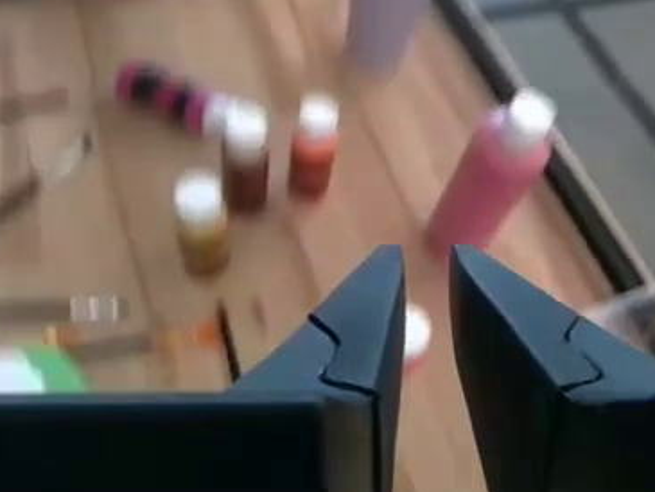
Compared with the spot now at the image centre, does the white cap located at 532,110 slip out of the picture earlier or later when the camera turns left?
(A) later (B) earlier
B

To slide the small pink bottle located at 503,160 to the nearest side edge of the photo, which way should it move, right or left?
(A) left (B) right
B

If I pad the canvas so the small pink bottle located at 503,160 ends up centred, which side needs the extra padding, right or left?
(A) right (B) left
A

